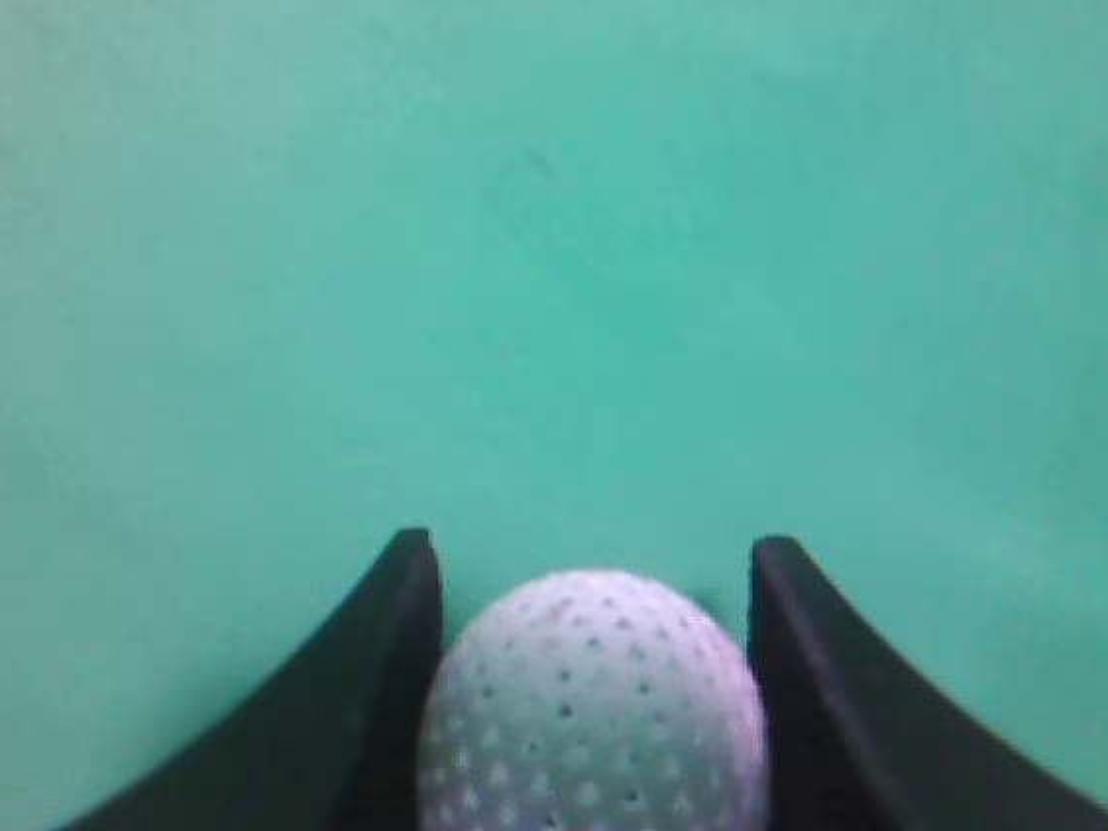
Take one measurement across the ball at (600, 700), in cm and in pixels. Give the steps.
Real size ≈ 3.5 cm
Edges: (429, 700), (759, 700)
Apparent size = 759 − 429 = 330 px
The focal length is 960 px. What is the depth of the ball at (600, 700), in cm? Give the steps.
Distance = focal length × real size ÷ apparent size = 960 × 3.5 ÷ 330 = 10.2 cm
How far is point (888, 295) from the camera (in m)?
0.151
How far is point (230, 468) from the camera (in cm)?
16.7
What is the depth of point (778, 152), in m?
0.145
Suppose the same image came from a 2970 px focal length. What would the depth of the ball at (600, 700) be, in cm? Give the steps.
Distance = focal length × real size ÷ apparent size = 2970 × 3.5 ÷ 330 = 31.5 cm
